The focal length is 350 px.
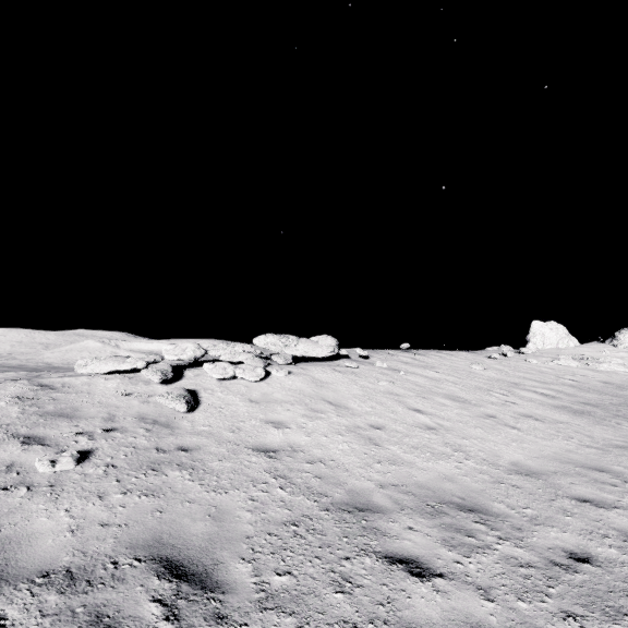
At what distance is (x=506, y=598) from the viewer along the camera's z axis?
3.39 m

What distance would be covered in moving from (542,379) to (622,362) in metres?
8.12

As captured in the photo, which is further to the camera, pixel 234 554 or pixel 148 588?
pixel 234 554

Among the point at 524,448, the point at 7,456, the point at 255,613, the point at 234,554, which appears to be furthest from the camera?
the point at 524,448

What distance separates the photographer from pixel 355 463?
6.24 m

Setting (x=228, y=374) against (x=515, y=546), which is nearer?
(x=515, y=546)

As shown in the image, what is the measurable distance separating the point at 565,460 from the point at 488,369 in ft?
30.1

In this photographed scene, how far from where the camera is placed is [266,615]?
2.90 metres

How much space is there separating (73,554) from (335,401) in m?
6.41

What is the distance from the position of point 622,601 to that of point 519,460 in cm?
403

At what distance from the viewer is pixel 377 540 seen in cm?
413

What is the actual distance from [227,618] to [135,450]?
361 centimetres

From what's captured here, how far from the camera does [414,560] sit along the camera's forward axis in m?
3.82

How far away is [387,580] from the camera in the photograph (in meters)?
3.46

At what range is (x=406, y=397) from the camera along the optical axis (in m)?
10.4

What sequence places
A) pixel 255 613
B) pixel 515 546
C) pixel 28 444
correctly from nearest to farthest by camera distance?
1. pixel 255 613
2. pixel 515 546
3. pixel 28 444

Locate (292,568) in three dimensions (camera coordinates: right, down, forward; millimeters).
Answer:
(-212, 2635, 3490)

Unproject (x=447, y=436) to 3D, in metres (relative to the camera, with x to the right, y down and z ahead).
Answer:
(3.15, 2.94, 7.98)

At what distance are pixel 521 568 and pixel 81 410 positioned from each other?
786cm

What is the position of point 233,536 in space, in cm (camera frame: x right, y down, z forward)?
(-90, 255, 389)

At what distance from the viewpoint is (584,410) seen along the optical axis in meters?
11.5

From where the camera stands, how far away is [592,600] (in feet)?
11.4

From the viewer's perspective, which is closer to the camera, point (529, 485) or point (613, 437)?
point (529, 485)
